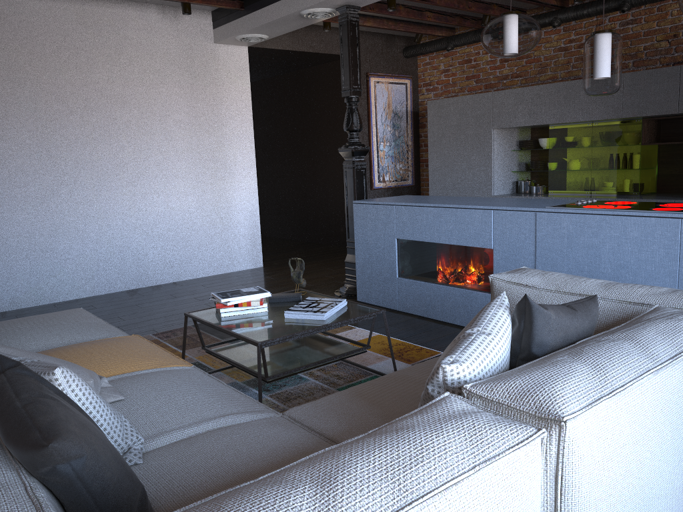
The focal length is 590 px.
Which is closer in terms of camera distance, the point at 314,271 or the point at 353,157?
the point at 353,157

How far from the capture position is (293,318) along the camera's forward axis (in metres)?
2.95

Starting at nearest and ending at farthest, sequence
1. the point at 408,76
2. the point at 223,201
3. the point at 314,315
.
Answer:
the point at 314,315, the point at 223,201, the point at 408,76

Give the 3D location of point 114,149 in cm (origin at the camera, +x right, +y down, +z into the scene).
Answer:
(-215, -105, 561)

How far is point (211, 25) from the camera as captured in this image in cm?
609

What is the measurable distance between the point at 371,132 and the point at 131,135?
3.05 metres

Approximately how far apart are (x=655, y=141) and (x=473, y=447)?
552 centimetres

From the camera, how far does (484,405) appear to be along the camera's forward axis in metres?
1.32

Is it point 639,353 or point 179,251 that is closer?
point 639,353

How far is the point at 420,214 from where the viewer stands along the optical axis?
13.8ft

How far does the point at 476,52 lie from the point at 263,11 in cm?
302

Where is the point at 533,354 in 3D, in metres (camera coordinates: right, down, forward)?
(0.54, 0.26, 1.66)

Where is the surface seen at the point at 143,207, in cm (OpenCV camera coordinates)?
(-196, -52, 584)

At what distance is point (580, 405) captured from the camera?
4.12 ft

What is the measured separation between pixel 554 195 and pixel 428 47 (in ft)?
8.73

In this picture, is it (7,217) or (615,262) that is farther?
(7,217)

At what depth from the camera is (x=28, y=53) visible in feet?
16.7

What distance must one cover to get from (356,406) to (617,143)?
4.83 m

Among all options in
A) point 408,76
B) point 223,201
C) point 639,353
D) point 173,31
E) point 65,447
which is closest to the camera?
point 65,447

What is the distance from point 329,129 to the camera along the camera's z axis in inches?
311

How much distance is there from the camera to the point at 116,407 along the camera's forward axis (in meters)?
1.91

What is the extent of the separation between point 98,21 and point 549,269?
4.54m

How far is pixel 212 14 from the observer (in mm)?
6058
